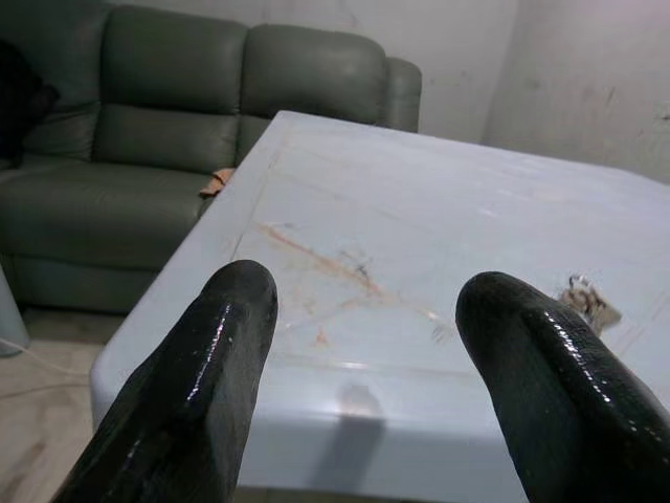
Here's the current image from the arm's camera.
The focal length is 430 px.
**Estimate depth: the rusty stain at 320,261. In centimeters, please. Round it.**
28

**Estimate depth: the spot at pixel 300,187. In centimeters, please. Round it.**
43

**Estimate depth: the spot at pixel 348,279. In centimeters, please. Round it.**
27

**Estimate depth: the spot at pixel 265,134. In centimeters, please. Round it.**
63

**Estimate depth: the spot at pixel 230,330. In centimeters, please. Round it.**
7

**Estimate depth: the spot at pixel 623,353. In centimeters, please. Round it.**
24

